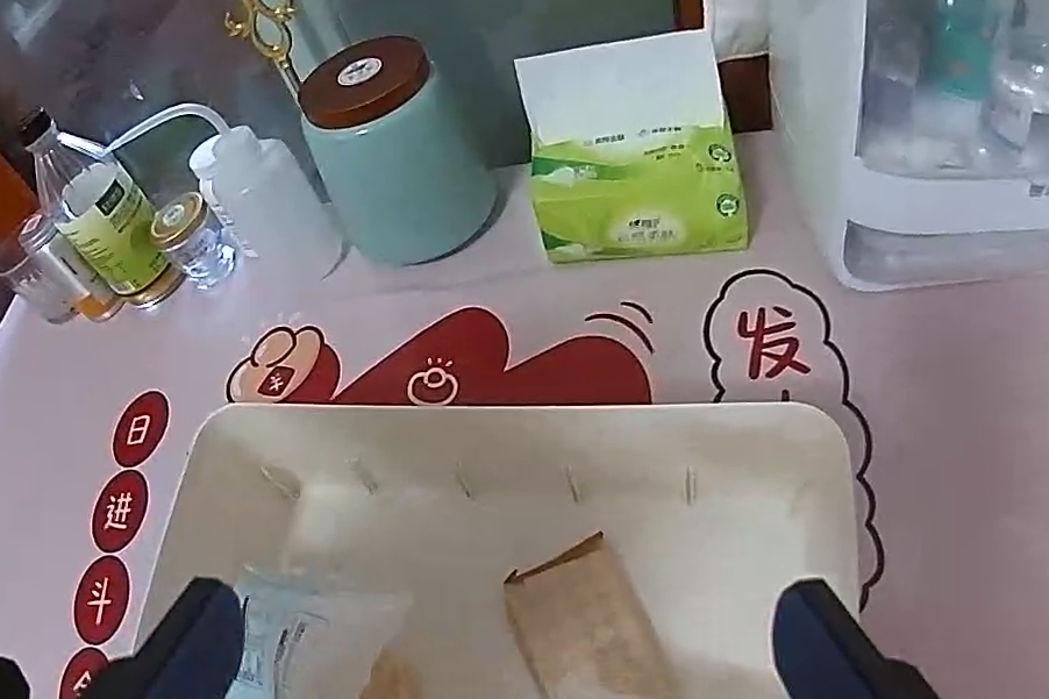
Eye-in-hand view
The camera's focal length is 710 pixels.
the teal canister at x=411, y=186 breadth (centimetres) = 9.9
